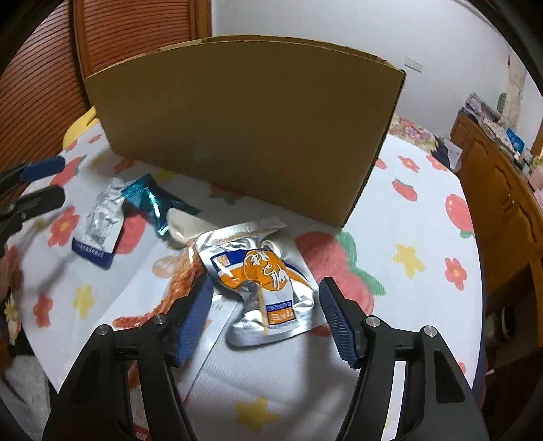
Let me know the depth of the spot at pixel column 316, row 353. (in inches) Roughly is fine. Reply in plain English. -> Seen from the camera, the spot at pixel column 316, row 353 lies at a depth of 4 inches.
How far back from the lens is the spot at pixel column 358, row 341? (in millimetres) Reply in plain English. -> The depth of the spot at pixel column 358, row 341 is 65 millimetres.
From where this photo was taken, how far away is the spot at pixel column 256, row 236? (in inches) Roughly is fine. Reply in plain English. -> The z-distance from the camera to the spot at pixel column 256, row 236 is 5 inches.
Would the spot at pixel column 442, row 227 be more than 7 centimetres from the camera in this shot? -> yes
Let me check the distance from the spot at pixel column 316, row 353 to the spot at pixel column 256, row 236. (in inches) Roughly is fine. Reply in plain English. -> As the crow flies, the spot at pixel column 316, row 353 to the spot at pixel column 256, row 236 is 3 inches.
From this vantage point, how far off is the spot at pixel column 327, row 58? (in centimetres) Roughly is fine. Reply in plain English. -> Measured from the camera, the spot at pixel column 327, row 58 is 7 centimetres away.
